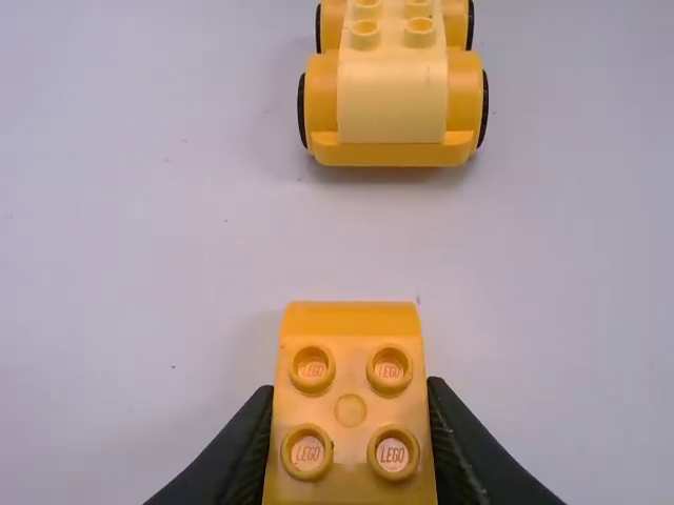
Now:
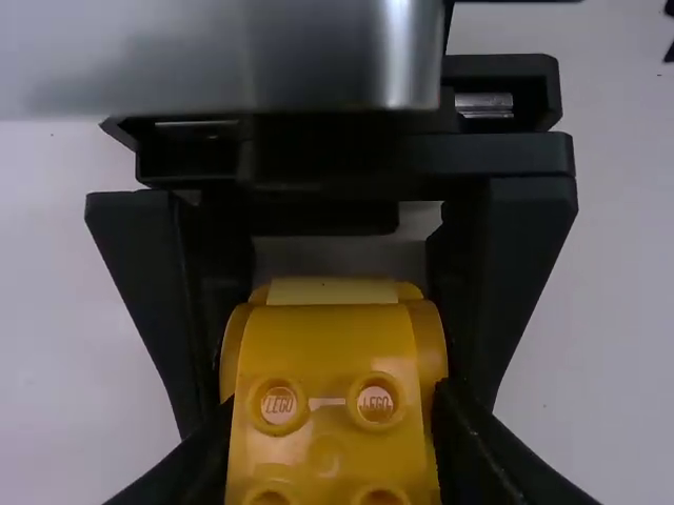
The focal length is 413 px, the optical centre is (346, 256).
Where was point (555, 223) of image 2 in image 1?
out of view
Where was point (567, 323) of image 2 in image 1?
[593, 46]
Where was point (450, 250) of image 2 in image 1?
out of view
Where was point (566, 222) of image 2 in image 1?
moved
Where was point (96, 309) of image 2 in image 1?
[255, 34]
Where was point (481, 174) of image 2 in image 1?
out of view
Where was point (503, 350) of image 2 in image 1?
moved
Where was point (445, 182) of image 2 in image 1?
out of view
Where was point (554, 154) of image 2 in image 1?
out of view
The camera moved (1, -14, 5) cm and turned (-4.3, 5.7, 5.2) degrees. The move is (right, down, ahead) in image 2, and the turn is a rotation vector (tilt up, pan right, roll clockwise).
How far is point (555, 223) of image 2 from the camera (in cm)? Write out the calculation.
Same point in image 1: out of view, so can't triangulate
Depth by eye: about 8.2 cm
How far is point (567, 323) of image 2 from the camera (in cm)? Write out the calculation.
Same point in image 1: (593, 46)
Lens distortion: small
Without the rotation = (593, 46) rotated by (4.3, -5.7, -5.2) degrees = (529, -2)
Parallax in y = -2 - 323 = -325 px
Pixels from centre = -2 - 256 = -258 px
Depth = (focal length * move down - pixels from centre * move ahead) / parallax = (413 * (-14) - (-258) * 5) / (-325) = (-5782 - (-1290)) / (-325) = -4492 / (-325) = 13.8 cm
